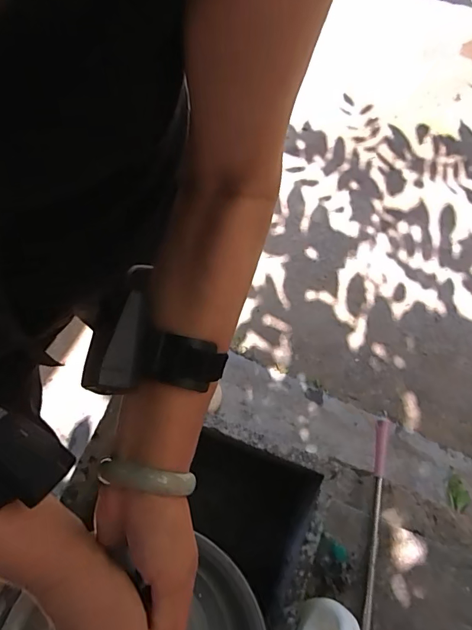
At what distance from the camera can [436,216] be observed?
174.2 cm

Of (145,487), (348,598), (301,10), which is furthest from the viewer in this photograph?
(348,598)

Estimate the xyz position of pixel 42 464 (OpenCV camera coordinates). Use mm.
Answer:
(-115, 89, 254)

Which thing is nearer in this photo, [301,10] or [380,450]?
[301,10]

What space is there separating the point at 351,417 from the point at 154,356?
3.842ft

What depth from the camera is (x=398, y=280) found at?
5.237ft

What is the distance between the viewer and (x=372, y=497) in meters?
0.944

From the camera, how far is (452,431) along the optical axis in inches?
53.30

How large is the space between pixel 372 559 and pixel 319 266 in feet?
3.269

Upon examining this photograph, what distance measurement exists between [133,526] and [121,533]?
17mm

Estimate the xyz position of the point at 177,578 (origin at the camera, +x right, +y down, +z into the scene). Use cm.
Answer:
(-3.9, 17.6, 28.6)

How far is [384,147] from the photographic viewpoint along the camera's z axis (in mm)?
1921

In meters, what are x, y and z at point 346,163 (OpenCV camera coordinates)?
(0.485, -0.666, 1.828)

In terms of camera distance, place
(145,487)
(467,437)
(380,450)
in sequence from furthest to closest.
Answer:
(467,437), (380,450), (145,487)

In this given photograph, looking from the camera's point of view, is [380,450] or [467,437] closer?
[380,450]

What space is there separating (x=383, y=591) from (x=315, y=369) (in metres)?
0.672

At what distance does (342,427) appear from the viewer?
1322 mm

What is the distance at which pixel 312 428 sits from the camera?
4.271 ft

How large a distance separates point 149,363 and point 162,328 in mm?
27

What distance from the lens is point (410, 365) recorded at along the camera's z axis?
1447 millimetres

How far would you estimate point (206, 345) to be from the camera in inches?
12.26

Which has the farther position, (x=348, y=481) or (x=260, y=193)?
(x=348, y=481)

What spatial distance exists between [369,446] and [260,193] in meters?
1.171
